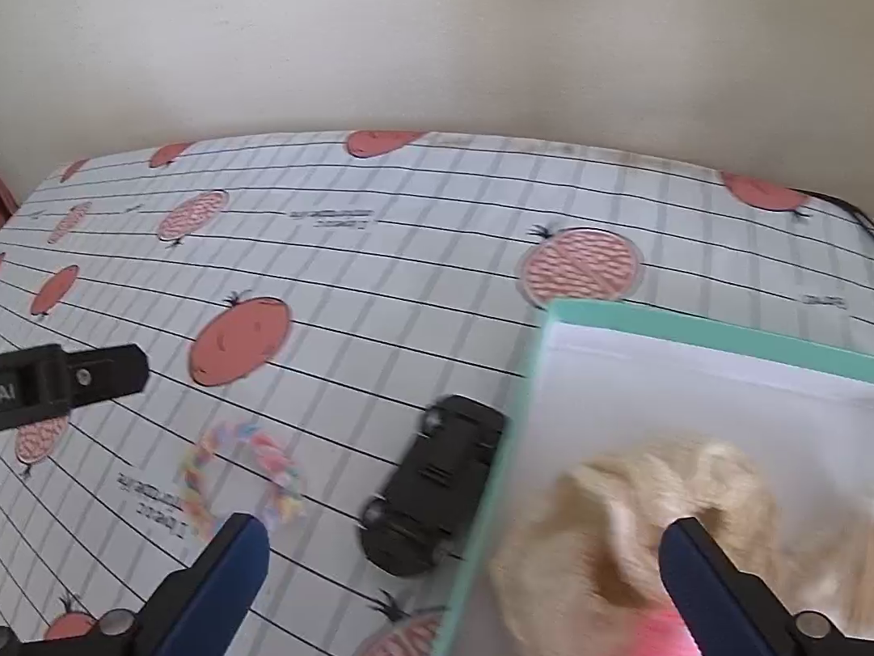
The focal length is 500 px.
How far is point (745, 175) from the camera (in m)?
0.297
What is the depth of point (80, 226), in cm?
43.7
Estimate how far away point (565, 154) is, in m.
0.333
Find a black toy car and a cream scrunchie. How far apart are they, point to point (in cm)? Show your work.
Black toy car: pixel (426, 504), depth ≈ 18.7 cm
Cream scrunchie: pixel (574, 569), depth ≈ 14.7 cm
Difference in the image plane ≈ 5.1 cm
Depth difference = 18.7 - 14.7 = 4.0 cm
Distance = sqrt(difference in the image plane^2 + depth difference^2) = sqrt(5.1^2 + 4.0^2) = 6.5 cm
